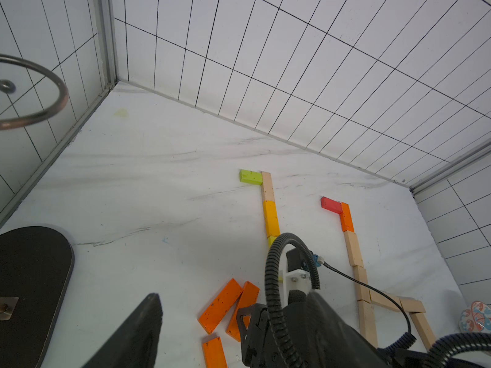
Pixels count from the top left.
> How much more forward travel do the fingers need to be level with the yellow block @ x=272, y=224, in m? Round it. Tell me briefly.
Close to 0.33 meters.
> How far is the orange block @ x=225, y=300 from the end of the gripper fingers, in m? Round it. Tell me briefly.
Looks like 0.31 meters.
> If the gripper were to line up with the yellow block @ x=272, y=224, would it shift left or right? Tell me briefly.
The yellow block @ x=272, y=224? right.
